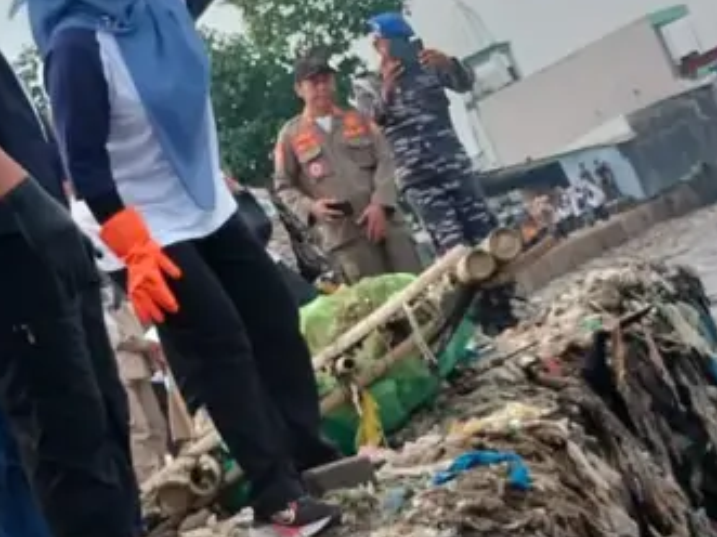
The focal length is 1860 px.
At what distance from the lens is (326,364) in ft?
20.9

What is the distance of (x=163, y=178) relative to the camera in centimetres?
474

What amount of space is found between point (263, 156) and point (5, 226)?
2789 cm

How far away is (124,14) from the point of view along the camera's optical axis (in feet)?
15.5

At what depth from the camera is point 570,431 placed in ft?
17.5

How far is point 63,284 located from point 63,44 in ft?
3.16

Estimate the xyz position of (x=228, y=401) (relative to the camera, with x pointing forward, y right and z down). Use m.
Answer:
(4.62, -0.32, 0.33)

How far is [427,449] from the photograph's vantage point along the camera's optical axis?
5.10 m

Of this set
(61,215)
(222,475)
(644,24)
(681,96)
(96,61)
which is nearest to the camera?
(61,215)

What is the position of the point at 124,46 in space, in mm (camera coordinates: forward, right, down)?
(4692, -592, -562)

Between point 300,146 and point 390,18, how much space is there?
2.64 feet

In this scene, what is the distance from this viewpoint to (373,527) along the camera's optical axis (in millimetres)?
4335

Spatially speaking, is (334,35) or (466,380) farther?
(334,35)

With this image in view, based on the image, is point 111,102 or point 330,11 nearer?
point 111,102

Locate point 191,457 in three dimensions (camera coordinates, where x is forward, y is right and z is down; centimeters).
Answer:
(571, -51, 58)

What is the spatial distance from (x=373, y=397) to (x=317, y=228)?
11.0ft

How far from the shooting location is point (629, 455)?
19.4 ft

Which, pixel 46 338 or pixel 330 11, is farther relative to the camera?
pixel 330 11

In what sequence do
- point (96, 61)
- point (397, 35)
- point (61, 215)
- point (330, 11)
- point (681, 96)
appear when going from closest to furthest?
1. point (61, 215)
2. point (96, 61)
3. point (397, 35)
4. point (330, 11)
5. point (681, 96)

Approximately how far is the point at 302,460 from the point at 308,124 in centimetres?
424

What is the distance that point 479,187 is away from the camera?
9.74 meters

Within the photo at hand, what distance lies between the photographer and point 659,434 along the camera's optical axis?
21.7ft

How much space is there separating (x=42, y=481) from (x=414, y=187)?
5.60m
